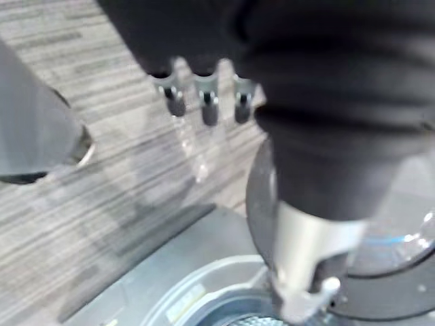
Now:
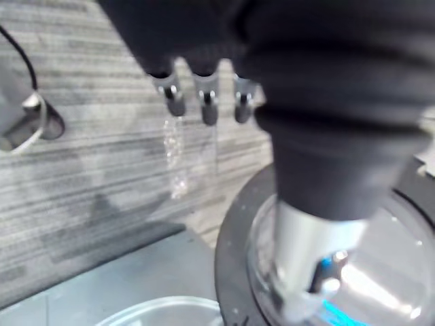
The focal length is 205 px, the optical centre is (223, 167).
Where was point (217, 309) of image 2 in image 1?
[260, 261]
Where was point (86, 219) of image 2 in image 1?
[133, 216]
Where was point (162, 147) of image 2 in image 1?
[177, 139]
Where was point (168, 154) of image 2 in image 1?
[183, 144]
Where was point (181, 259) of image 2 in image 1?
[220, 230]
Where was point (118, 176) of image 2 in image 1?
[148, 173]
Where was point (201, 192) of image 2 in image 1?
[222, 171]
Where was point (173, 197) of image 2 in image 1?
[198, 181]
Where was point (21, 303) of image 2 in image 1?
[102, 294]
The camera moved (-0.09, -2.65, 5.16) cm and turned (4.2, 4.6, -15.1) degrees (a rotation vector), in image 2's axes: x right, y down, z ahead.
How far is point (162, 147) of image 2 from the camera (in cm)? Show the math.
In image 1: (177, 139)
Lens distortion: small
Corrected for the turn = (177, 139) rotated by (-4.2, -4.6, 15.1) degrees = (167, 140)
Disparity in y = 140 - 147 = -7 px, too small to triangulate
Depth ~ 57.8 cm
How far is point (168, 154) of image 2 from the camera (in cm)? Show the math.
In image 1: (183, 144)
Lens distortion: small
Corrected for the turn = (183, 144) rotated by (-4.2, -4.6, 15.1) degrees = (172, 147)
Disparity in y = 147 - 154 = -7 px, too small to triangulate
Depth ~ 59.4 cm
